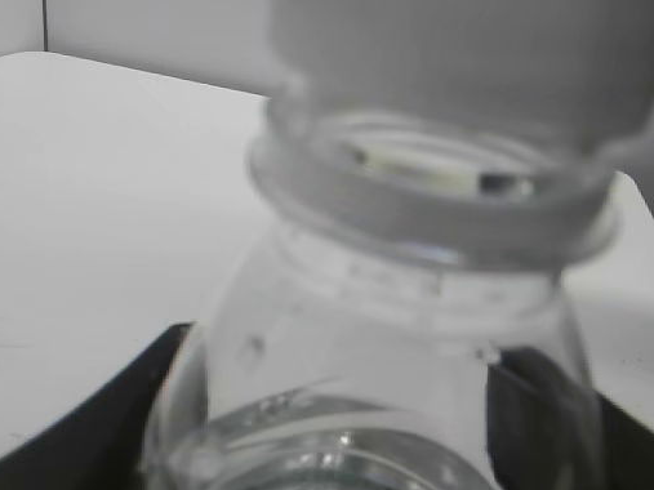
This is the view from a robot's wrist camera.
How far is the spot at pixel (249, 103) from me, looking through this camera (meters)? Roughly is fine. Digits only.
0.59
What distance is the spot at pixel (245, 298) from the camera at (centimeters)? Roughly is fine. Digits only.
31
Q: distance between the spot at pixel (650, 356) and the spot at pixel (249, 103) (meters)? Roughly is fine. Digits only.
0.40
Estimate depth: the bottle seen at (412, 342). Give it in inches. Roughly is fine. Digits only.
12
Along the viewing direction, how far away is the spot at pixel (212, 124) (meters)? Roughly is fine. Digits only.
0.52
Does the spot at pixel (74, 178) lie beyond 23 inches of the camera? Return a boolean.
False
